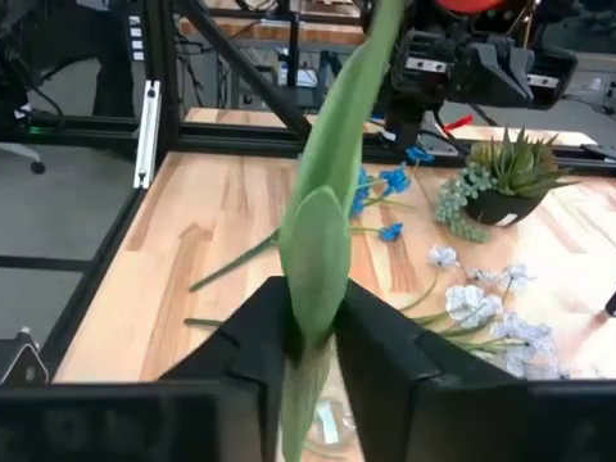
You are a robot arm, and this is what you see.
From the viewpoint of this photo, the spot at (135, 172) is 536mm away.
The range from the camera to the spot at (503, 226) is 537mm.
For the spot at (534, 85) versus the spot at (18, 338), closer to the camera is the spot at (18, 338).
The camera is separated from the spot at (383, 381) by 71mm.
